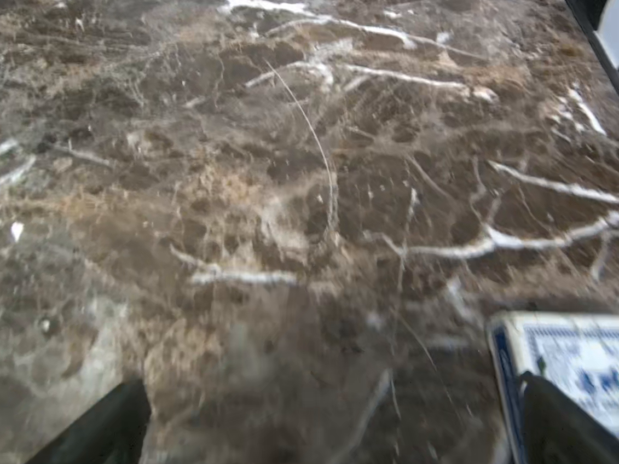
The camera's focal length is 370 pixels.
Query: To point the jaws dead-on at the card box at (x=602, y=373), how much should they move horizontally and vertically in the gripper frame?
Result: right: 11.3 cm, down: 4.3 cm
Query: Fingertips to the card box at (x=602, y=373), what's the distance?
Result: approx 12.8 cm
